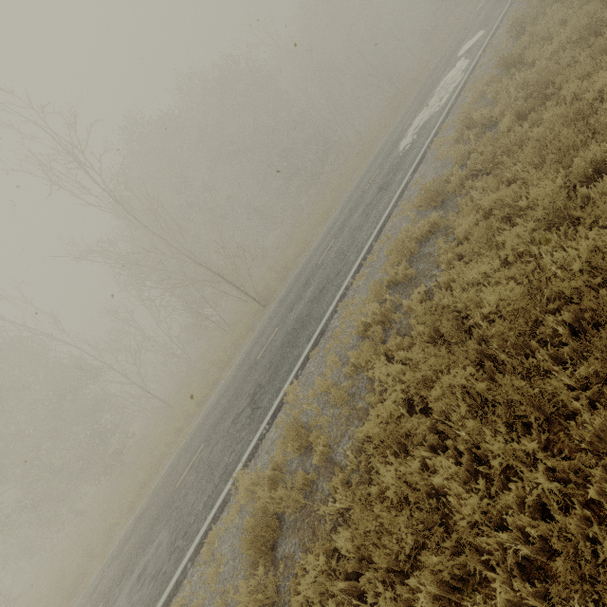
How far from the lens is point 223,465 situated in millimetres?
8461

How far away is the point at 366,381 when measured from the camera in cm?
601

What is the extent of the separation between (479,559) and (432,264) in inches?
206

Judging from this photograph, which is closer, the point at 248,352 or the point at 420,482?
the point at 420,482

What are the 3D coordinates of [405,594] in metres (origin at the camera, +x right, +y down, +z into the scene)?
(1.06, 3.03, 3.17)

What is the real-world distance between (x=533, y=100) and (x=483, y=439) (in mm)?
8543

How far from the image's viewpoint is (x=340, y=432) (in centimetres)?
568

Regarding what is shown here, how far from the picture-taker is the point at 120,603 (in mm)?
8078

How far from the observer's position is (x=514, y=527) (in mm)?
2795

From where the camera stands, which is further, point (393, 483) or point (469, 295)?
point (469, 295)

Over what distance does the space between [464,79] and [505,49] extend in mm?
1828

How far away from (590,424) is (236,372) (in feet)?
40.2

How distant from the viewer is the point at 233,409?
1053 cm

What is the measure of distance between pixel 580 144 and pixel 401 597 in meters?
7.03

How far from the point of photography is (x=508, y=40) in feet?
40.6

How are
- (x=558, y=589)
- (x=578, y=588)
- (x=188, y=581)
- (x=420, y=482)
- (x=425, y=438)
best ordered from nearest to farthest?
(x=578, y=588)
(x=558, y=589)
(x=420, y=482)
(x=425, y=438)
(x=188, y=581)

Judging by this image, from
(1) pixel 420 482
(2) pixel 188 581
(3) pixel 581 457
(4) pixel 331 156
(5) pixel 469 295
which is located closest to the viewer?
(3) pixel 581 457

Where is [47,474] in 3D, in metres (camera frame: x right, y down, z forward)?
(-15.84, 10.61, 18.81)

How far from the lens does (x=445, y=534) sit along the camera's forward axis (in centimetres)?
294

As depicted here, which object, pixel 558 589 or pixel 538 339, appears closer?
pixel 558 589

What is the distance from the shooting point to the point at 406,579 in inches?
128

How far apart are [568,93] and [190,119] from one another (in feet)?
106

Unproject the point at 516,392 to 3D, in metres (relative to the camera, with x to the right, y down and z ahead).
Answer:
(2.27, 0.95, 3.24)
